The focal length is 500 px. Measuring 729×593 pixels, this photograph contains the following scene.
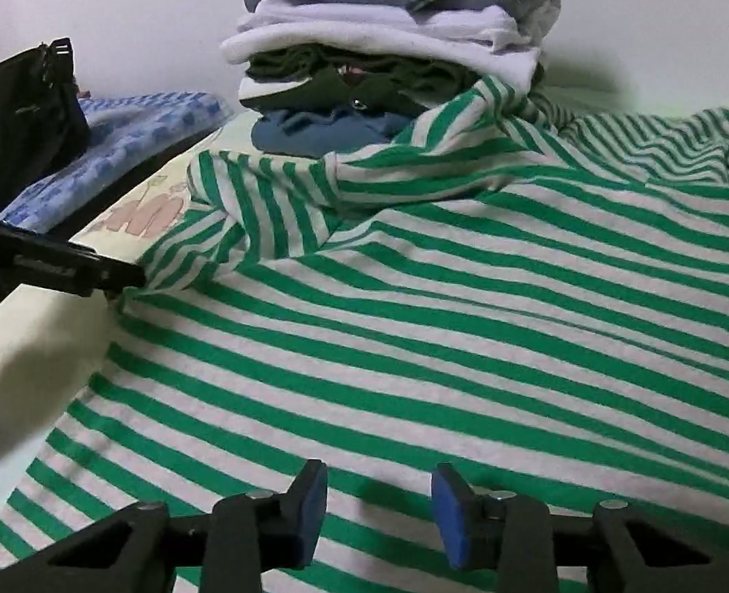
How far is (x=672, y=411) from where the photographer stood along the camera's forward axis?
180 millimetres

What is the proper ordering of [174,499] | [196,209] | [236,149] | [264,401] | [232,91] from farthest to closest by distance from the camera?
[232,91], [236,149], [196,209], [264,401], [174,499]

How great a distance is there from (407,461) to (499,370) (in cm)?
5.8

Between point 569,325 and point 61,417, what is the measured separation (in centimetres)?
25.2

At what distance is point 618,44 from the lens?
1.390ft

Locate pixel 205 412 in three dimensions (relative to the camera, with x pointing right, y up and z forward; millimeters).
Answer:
(-71, -50, 212)

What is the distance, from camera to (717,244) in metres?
0.237

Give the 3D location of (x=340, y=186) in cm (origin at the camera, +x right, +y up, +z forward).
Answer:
(-1.4, 6.4, 29.1)

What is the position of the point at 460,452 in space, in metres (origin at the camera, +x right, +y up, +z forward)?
(0.036, -0.059, 0.182)

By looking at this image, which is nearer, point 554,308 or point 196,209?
point 554,308

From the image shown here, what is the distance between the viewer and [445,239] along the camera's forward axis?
270 mm

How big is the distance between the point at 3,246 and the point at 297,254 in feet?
0.526

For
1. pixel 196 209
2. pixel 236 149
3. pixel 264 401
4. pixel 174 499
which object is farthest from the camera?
pixel 236 149

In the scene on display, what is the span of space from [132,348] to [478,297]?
0.179 m

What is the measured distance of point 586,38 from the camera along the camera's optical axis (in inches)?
17.20

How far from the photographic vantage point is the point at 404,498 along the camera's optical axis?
0.172 m

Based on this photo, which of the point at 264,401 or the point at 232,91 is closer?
the point at 264,401

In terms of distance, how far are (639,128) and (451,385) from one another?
29.9 centimetres

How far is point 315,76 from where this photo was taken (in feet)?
1.113

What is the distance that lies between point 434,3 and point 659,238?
200 millimetres

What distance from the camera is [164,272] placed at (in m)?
0.279

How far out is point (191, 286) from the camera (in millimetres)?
270

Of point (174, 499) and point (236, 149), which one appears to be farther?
point (236, 149)
